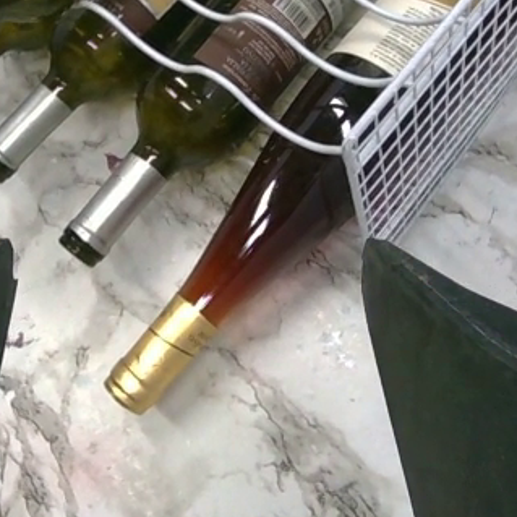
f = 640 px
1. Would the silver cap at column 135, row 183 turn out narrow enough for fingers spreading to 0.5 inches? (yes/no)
No.
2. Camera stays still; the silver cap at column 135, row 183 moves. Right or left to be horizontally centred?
Right.
